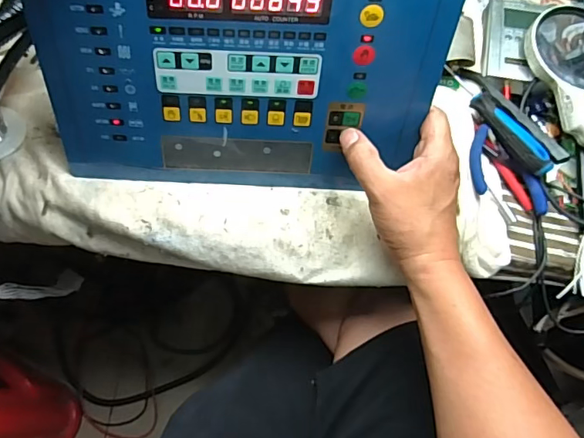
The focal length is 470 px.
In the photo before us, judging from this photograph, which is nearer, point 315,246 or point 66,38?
point 66,38

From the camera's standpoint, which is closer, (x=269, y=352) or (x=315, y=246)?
(x=315, y=246)

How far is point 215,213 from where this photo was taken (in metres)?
0.42

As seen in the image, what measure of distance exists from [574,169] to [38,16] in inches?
19.08

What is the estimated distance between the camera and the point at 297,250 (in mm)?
434

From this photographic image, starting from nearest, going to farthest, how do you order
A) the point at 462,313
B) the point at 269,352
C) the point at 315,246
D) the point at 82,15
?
the point at 82,15, the point at 462,313, the point at 315,246, the point at 269,352

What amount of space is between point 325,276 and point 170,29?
25.0 cm

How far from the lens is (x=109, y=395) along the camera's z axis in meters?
0.96

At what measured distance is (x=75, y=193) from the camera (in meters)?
0.41

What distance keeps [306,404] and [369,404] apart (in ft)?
0.26

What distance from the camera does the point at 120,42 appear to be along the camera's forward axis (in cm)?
33.2

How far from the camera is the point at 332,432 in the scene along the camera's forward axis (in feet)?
1.54

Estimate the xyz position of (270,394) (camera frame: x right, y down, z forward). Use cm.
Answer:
(-2.4, 18.0, 51.0)

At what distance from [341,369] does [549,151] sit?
0.28m

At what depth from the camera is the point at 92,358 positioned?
965 mm

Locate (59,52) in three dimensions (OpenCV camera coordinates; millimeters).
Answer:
(-177, -127, 336)

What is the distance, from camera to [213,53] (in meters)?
0.34

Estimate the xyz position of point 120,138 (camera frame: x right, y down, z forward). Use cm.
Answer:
(-15.0, -7.0, 39.7)

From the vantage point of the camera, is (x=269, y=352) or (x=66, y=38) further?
(x=269, y=352)

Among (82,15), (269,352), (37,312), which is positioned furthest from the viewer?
(37,312)

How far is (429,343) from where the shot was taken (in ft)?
1.21

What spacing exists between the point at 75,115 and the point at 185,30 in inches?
5.02

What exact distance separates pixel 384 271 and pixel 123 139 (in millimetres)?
258
